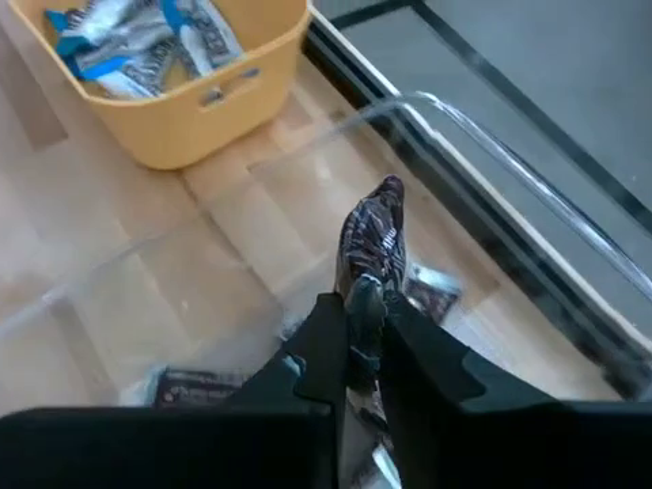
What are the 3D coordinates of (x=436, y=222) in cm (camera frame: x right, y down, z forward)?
(7.4, -1.5, 29.5)

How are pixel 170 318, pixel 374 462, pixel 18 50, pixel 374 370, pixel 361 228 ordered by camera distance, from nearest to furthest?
pixel 374 370 → pixel 361 228 → pixel 374 462 → pixel 170 318 → pixel 18 50

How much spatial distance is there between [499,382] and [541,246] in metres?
0.234

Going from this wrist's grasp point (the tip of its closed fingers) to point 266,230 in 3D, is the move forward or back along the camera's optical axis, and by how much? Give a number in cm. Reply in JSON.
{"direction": "forward", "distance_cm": 17.2}

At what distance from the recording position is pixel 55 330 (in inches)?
9.50

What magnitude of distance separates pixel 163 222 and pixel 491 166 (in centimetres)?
22.1

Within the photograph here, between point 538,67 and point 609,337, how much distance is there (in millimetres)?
1622

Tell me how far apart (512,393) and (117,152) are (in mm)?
299

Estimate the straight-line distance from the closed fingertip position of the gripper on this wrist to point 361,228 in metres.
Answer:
0.024

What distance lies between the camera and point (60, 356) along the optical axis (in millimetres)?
236

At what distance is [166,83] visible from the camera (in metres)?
0.315

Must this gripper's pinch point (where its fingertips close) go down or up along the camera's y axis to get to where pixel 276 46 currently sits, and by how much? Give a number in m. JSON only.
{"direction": "up", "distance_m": 0.129}

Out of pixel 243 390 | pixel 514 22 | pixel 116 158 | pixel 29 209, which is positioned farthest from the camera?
pixel 514 22

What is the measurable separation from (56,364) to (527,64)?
1.764 metres

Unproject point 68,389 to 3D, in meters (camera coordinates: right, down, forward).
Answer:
(-0.134, 0.075, 0.229)

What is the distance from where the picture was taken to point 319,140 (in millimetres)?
317

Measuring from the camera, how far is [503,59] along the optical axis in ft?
5.196

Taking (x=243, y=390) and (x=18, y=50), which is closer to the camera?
(x=243, y=390)

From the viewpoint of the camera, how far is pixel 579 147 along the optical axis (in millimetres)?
1435

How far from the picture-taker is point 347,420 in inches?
8.97

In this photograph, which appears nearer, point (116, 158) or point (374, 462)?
point (374, 462)

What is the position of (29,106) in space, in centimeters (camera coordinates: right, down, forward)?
(-20.6, -9.6, 30.5)

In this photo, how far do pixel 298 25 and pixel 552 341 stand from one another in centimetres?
24.0

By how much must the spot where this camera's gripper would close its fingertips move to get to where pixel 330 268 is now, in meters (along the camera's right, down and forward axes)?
(-0.008, -0.003, 0.165)

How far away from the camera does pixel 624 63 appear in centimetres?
165.0

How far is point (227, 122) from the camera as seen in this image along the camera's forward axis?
0.905ft
